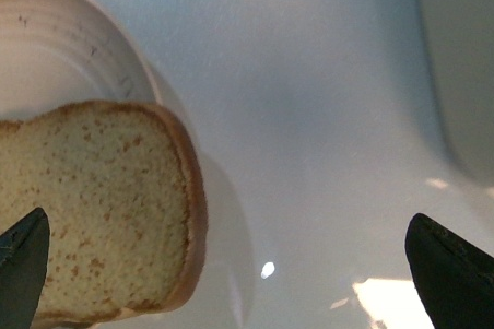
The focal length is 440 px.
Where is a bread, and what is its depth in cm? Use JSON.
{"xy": [112, 173], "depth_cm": 21.0}
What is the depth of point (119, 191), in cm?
20.7
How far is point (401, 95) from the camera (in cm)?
23.8
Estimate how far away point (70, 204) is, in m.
0.220
